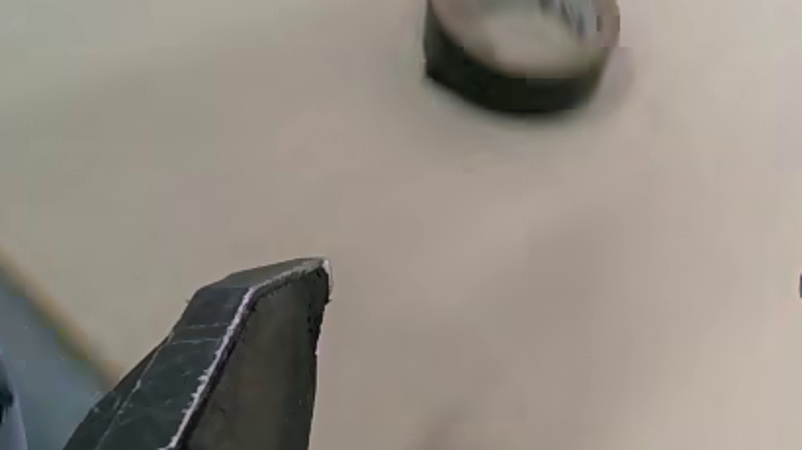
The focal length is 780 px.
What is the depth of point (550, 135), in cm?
19.6
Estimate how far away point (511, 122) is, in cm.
19.6
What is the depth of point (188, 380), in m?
0.07
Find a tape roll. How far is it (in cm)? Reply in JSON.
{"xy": [523, 22], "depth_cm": 20.0}
